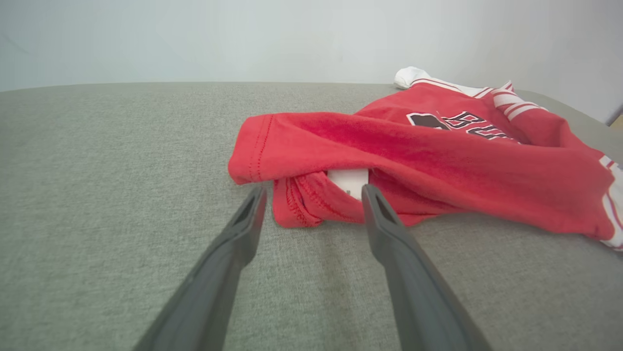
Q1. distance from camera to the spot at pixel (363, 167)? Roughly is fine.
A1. 14 centimetres

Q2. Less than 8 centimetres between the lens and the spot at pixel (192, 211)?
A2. no

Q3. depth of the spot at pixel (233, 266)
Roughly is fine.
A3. 8 centimetres

